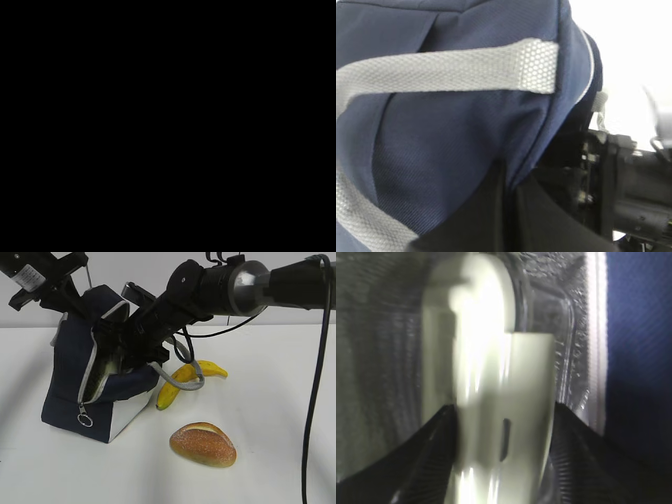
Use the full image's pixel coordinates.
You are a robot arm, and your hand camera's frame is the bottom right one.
In the tool frame, what's the up/down move from the current aim to the lunch box at [488, 357] in cm?
=> In the end effector frame, the vertical misalignment between the approach axis and the lunch box at [488, 357] is 3.7 centimetres up.
Which side of the fingers is the lunch box at [488, 357] on, and how far over in cm?
=> In the left-right direction, the lunch box at [488, 357] is displaced from the claw by 0.5 centimetres to the left.
